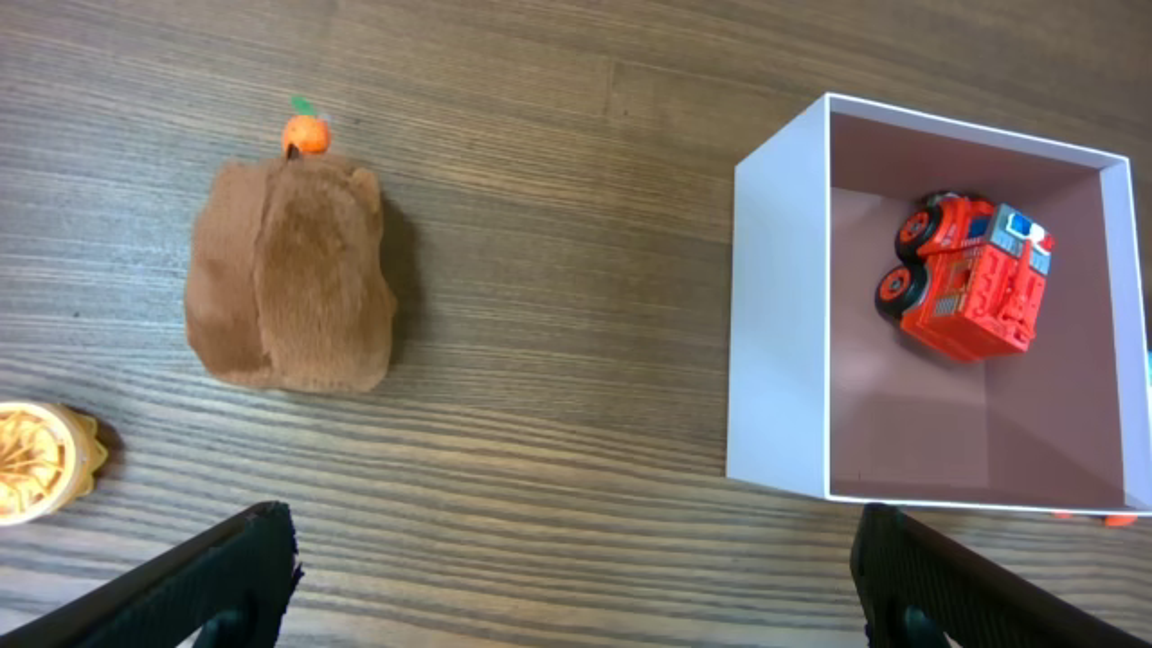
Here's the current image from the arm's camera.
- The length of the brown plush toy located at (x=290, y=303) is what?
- 100 mm.
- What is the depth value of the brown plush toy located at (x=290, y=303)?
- 219 mm.
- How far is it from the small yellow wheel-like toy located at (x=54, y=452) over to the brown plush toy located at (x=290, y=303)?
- 136 mm.
